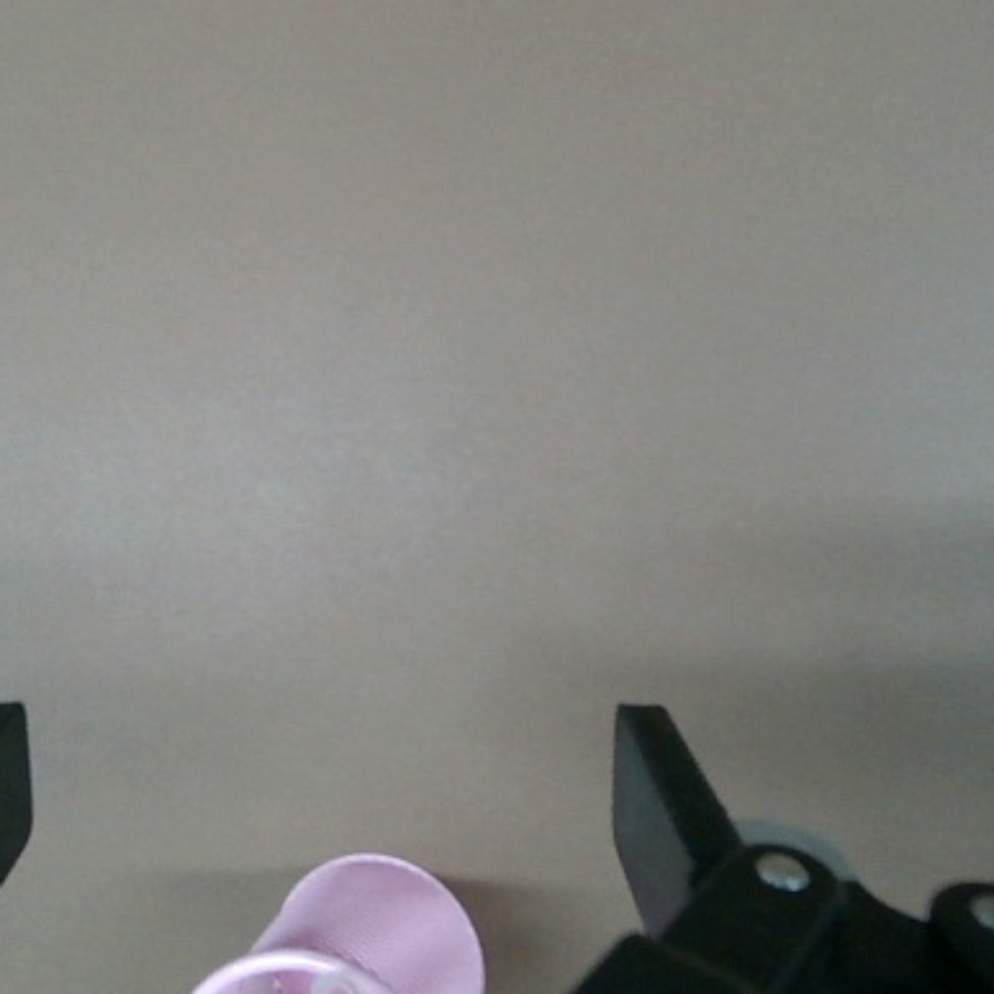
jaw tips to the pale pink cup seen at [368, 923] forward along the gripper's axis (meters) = 0.149
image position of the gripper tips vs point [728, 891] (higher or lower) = higher
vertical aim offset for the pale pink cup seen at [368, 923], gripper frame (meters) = down: 0.126
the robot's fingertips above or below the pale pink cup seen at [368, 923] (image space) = above
